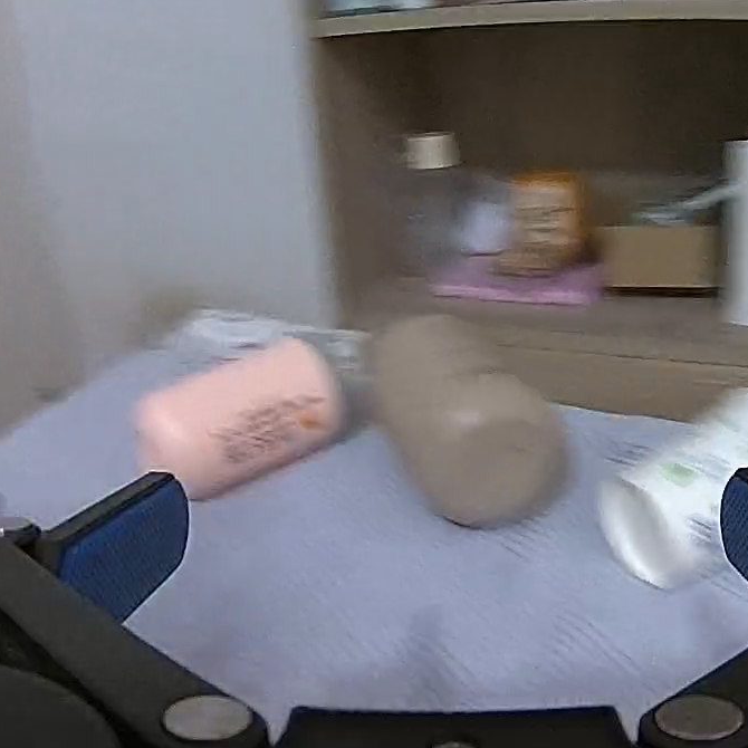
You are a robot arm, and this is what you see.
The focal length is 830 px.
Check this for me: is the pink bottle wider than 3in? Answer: No
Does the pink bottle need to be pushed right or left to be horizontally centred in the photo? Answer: Right
